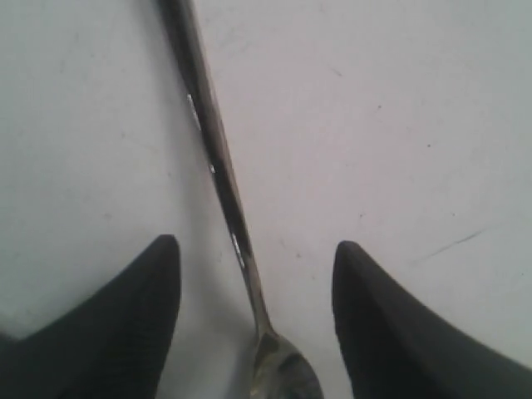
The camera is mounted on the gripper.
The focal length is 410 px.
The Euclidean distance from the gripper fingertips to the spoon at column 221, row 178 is 3.9 cm.
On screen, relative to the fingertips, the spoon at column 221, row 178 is higher.
